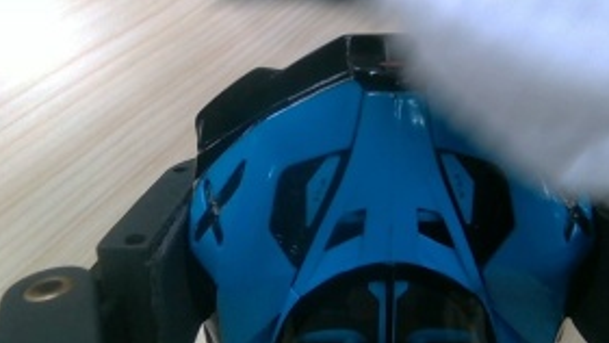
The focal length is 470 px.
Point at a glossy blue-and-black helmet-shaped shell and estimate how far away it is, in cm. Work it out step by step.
Pixel: (386, 257)
Opposite edges: (189, 223), (584, 223)
Span in the image = 584 − 189 = 395 px
Real span ≈ 6.2 cm
Depth = focal length × real span ÷ span in the image = 470 × 6.2 ÷ 395 = 7.4 cm
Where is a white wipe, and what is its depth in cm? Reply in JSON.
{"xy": [555, 18], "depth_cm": 6.2}
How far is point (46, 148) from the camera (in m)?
0.222
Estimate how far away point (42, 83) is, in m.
0.244
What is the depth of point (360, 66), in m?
0.066
